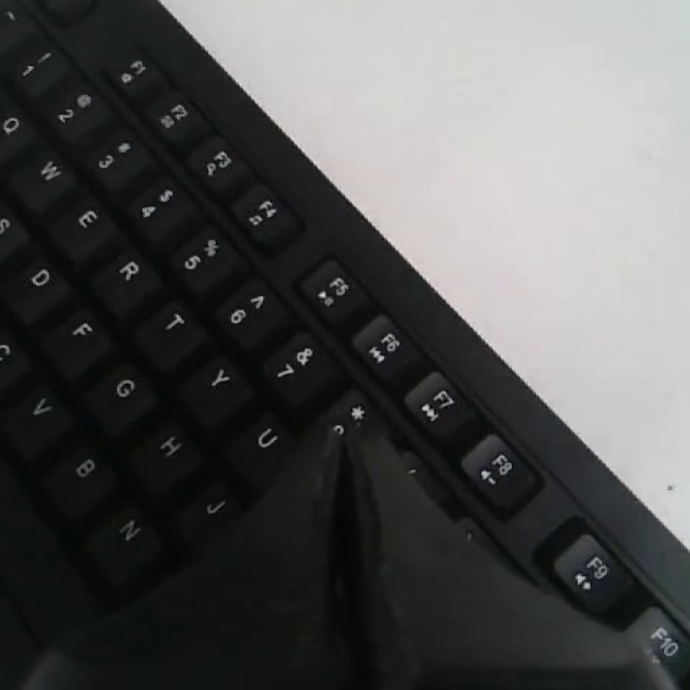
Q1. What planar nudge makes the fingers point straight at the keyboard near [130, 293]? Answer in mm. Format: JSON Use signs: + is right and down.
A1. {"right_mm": -52, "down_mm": -15}

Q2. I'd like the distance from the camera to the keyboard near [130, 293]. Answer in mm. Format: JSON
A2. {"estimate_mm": 182}

